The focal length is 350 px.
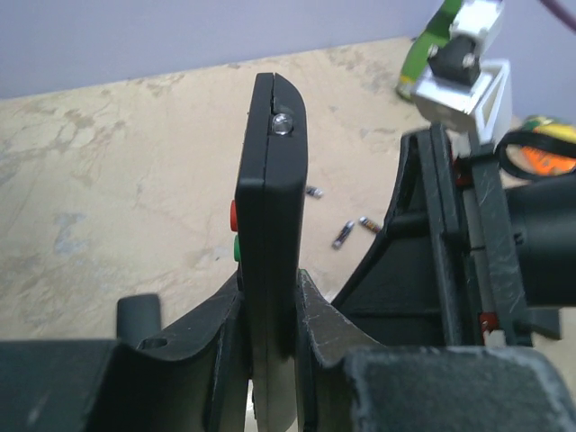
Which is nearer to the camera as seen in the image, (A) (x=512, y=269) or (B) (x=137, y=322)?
(A) (x=512, y=269)

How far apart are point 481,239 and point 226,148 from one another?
0.398 meters

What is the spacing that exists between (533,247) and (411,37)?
2.706 feet

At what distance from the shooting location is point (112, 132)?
47.3 cm

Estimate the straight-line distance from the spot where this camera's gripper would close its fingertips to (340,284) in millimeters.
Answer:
247

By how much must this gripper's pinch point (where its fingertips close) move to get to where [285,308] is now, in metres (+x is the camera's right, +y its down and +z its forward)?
(0.006, 0.000, -0.052)

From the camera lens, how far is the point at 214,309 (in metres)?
0.097

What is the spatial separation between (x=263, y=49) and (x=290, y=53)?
0.060 metres

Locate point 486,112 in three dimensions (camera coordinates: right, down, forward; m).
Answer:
(0.099, -0.055, 0.179)

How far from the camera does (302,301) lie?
4.11 inches

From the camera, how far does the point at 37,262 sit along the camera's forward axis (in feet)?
1.138

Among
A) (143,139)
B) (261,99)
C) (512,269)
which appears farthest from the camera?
(143,139)

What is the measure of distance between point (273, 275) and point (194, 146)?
0.433 metres

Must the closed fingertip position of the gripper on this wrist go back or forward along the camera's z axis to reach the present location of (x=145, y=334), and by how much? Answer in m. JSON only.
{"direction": "forward", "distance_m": 0.161}

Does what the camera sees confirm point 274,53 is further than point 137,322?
Yes

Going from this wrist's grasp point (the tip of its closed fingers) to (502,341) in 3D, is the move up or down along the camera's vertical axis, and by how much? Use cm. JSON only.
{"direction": "down", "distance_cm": 2.1}

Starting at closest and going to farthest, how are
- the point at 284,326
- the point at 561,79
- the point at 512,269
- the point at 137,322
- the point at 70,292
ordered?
the point at 284,326 → the point at 512,269 → the point at 137,322 → the point at 70,292 → the point at 561,79

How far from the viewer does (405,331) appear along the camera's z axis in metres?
0.148

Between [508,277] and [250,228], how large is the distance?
10.8 centimetres

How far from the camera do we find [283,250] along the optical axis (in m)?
0.078

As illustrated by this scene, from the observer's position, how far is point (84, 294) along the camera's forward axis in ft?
1.097

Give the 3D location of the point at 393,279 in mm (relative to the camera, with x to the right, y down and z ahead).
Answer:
(45, 27, 157)

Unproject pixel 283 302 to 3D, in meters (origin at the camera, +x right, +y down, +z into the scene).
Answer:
(-0.003, 0.022, 0.094)

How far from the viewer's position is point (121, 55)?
523mm

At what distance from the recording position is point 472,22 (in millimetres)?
166

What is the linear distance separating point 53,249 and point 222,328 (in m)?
0.358
